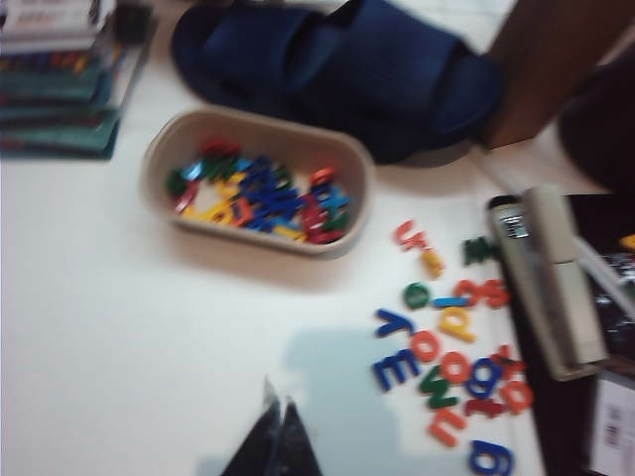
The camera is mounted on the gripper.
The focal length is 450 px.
Question: What's the depth of the point at <214, 241> in this frame?
Answer: 40.0cm

Question: Depth to the point at <14, 126>, please.
Answer: 41.6cm

Question: Of the point at <352, 400> and the point at <450, 186>, which is a longer way from the camera?
Answer: the point at <450, 186>

Question: Depth to the point at <287, 291>, please.
Answer: 38.6cm

Question: Estimate depth: the point at <322, 418>.
Answer: 34.5cm

Question: the depth at the point at <290, 375>?
Answer: 35.7cm

